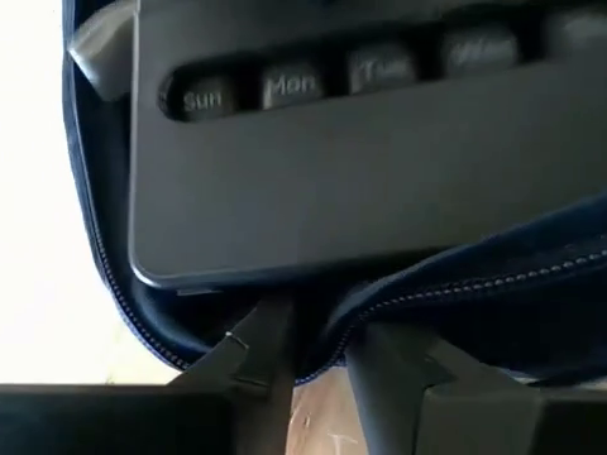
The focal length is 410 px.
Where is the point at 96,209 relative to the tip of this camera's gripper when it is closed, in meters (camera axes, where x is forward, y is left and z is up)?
(0.009, 0.066, 0.026)

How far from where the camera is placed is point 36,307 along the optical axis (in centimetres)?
17.4

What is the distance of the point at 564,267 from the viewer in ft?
0.28

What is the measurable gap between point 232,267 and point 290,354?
0.03 meters

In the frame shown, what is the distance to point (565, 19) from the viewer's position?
0.334 feet

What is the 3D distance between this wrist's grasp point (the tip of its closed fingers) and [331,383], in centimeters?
4.4

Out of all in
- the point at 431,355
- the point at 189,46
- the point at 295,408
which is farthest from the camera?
the point at 295,408

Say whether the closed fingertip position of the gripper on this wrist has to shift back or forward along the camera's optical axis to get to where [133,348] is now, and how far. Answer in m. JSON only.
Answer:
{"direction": "forward", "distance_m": 0.048}

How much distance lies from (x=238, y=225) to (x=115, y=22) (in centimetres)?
8.2

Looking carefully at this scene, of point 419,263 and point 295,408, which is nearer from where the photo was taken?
point 419,263

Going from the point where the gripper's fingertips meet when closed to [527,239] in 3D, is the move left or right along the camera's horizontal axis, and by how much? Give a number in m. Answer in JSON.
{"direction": "right", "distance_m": 0.041}

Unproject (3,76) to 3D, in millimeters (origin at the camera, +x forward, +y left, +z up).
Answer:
(233, 180, 91)

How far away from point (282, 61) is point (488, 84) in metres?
0.05

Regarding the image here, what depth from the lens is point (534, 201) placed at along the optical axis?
0.297 ft

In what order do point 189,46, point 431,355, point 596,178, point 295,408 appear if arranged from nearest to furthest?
point 431,355, point 596,178, point 189,46, point 295,408

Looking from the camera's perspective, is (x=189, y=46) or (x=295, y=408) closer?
(x=189, y=46)

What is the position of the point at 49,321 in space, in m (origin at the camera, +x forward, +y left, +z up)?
(0.170, 0.110, -0.041)

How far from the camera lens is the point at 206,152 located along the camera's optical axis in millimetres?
104

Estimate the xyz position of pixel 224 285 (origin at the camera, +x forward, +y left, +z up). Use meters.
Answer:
(0.098, 0.019, -0.014)

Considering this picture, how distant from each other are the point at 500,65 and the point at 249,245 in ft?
0.24

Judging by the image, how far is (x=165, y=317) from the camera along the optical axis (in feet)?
0.34

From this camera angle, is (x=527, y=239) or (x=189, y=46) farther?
(x=189, y=46)

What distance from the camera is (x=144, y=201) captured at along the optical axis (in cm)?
10.2

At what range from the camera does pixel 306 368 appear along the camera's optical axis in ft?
0.30

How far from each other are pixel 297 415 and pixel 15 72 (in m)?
0.25

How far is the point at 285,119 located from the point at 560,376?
0.293ft

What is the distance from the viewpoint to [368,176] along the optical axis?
9.7 cm
